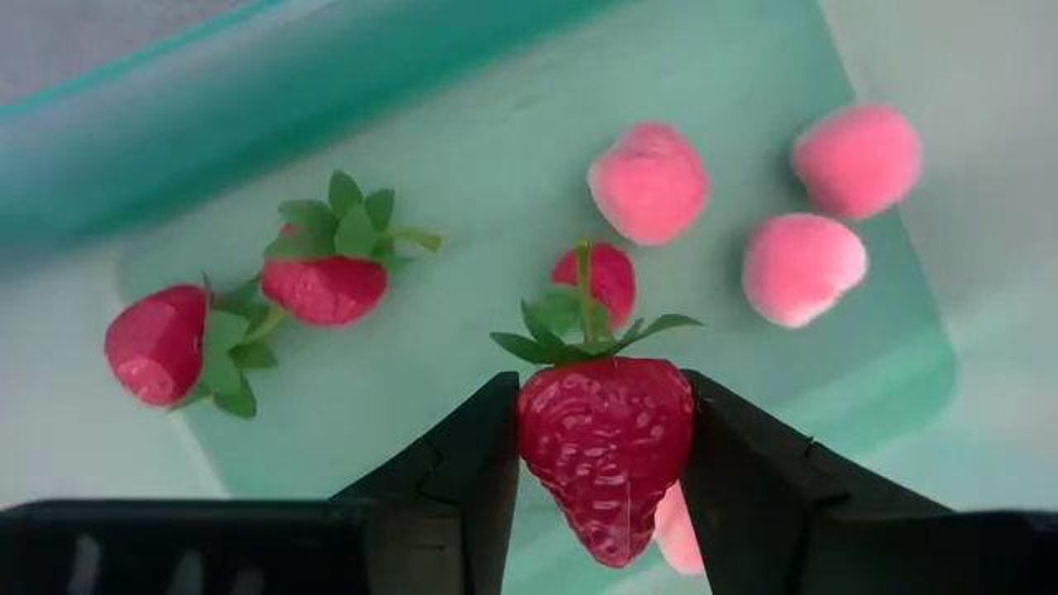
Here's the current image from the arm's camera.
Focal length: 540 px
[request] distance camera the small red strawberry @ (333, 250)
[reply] about 13.8 cm
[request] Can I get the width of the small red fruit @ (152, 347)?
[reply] about 2.3 cm
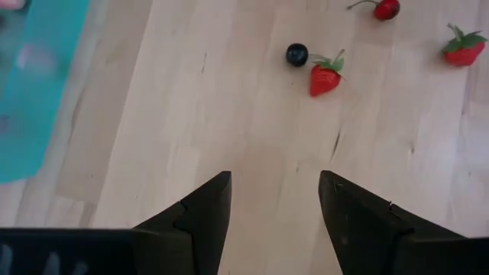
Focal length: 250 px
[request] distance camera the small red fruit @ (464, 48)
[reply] about 26.7 cm
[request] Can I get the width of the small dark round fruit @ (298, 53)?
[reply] about 2.4 cm
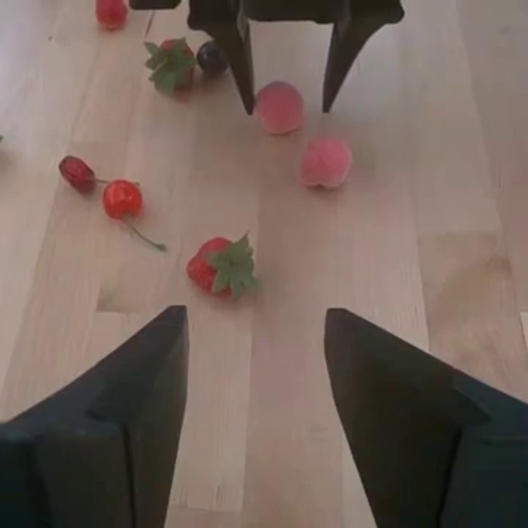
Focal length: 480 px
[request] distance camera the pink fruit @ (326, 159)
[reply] about 28.1 cm
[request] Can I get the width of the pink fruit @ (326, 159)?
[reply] about 2.8 cm
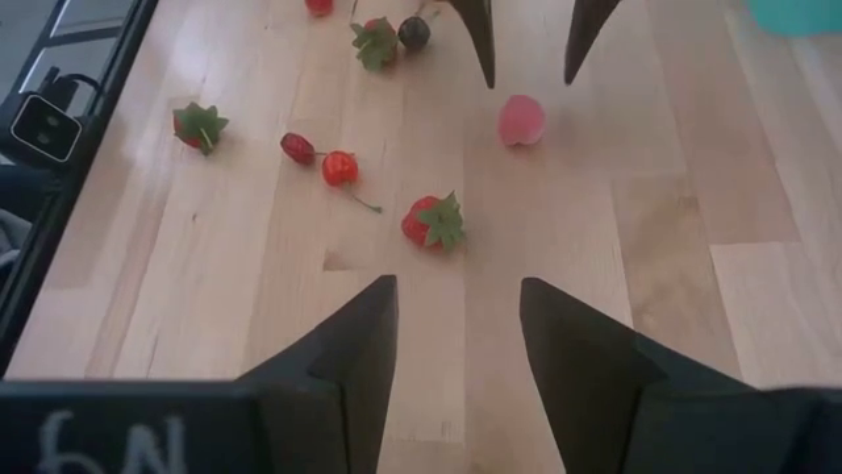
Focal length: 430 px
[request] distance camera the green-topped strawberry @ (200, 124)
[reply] about 32.9 cm
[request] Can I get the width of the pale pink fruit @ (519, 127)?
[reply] about 2.9 cm
